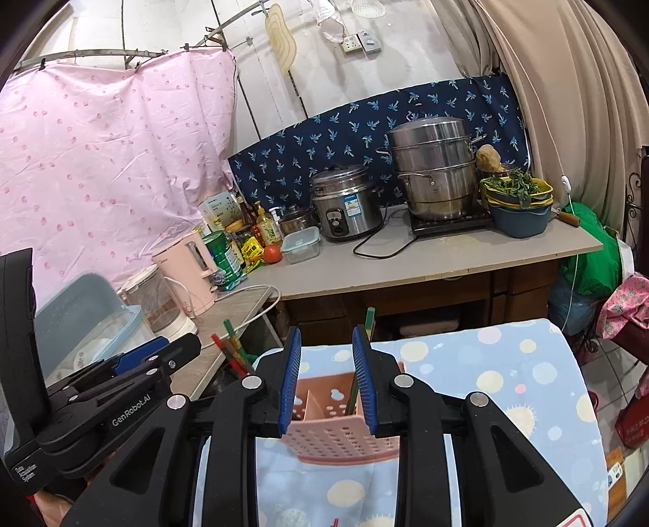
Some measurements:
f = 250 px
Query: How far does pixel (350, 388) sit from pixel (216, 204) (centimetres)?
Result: 111.9cm
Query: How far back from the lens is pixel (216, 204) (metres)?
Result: 1.126m
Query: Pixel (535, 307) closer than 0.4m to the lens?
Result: nope
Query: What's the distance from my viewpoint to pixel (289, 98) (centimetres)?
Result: 104.5cm
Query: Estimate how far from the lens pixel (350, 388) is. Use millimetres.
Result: 290mm
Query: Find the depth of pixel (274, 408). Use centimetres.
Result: 7.0cm
